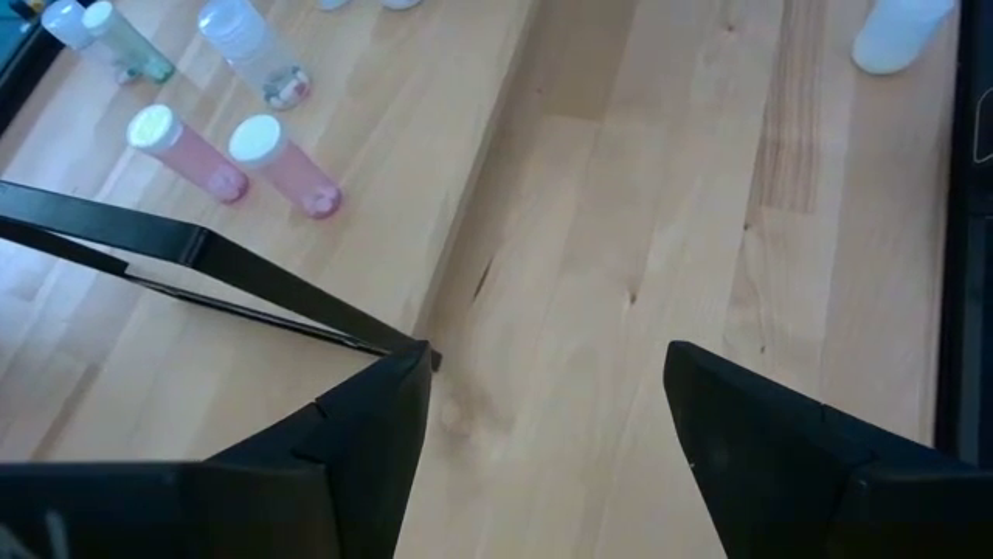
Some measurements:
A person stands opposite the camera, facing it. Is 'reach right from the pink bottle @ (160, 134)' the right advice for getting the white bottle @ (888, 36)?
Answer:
no
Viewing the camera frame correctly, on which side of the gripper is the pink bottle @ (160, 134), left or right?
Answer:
left
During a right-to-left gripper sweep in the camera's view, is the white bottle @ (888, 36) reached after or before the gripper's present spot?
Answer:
before
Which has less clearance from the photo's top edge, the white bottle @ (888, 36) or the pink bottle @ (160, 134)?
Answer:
the white bottle
